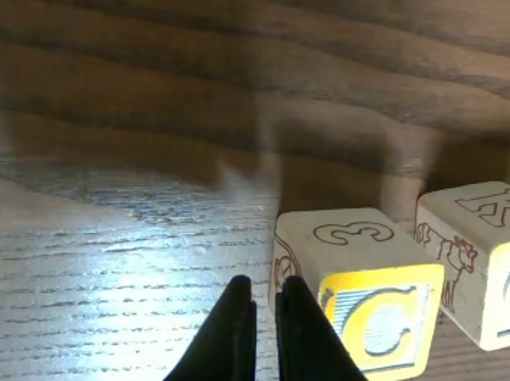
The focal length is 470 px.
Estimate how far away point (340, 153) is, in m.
0.121
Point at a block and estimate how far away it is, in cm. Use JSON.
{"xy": [372, 278], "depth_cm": 9.7}
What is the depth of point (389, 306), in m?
0.100
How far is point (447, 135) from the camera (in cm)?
12.9
